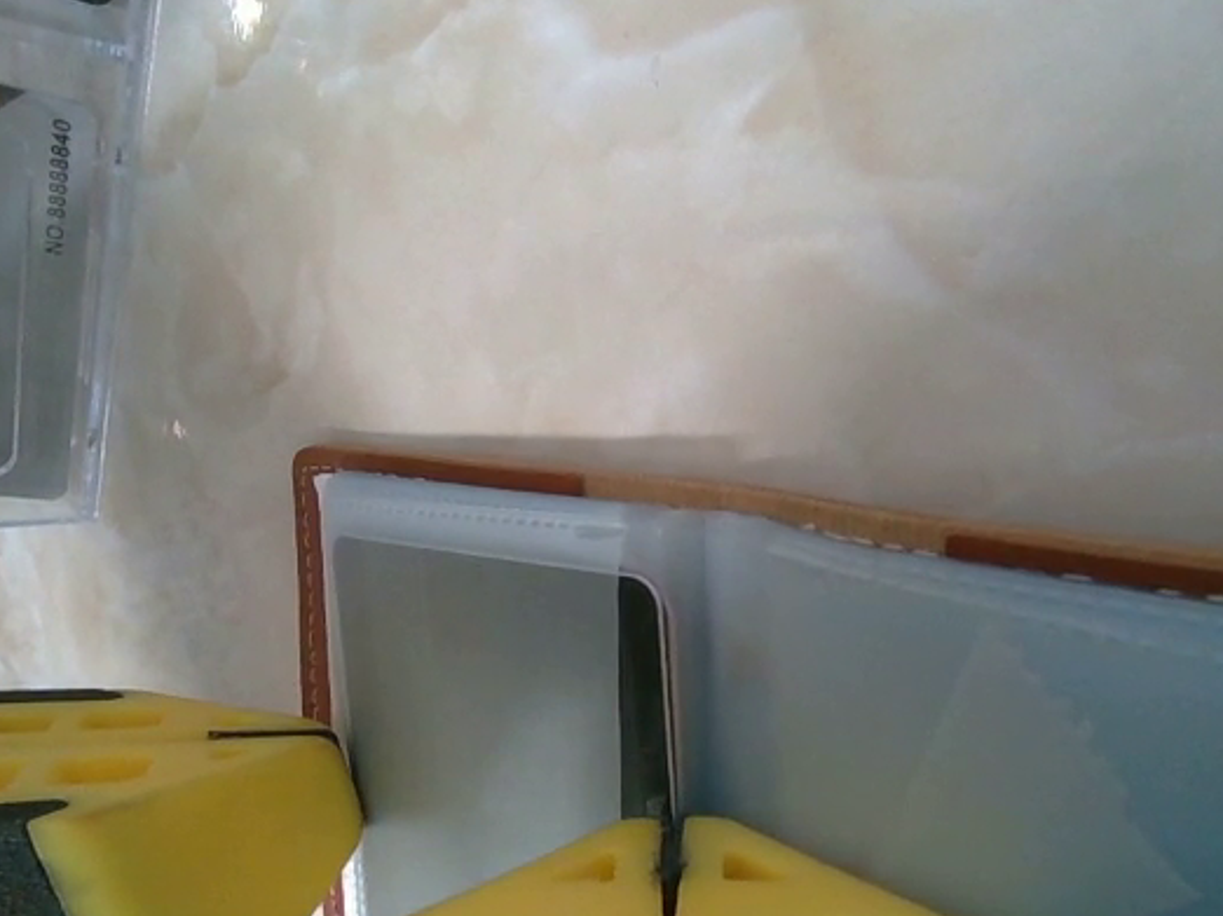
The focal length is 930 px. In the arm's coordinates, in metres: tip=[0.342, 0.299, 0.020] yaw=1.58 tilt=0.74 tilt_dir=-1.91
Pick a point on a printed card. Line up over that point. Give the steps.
Printed card: at (12, 230)
Spot straight below the gripper: (722, 835)
Offset right in the picture: about -0.144 m
Offset up in the picture: about 0.070 m
Picture right, in the arm's axes = (cos(yaw), sin(yaw)) = (cos(1.58), sin(1.58)) = (-0.009, 1.000)
Picture up, in the arm's axes = (-sin(yaw), cos(yaw)) = (-1.000, -0.009)
Move = offset right * picture right + offset up * picture up = -0.144 * (-0.009, 1.000) + 0.070 * (-1.000, -0.009) = (-0.069, -0.145) m
New position = tip + move = (0.342, 0.299) + (-0.069, -0.145) = (0.273, 0.154) m
Distance to move = sqrt((-0.069)^2 + (-0.145)^2) = 0.161 m
Lined up to begin with (within 0.02 m)? 0.161 >= 0.02, so no
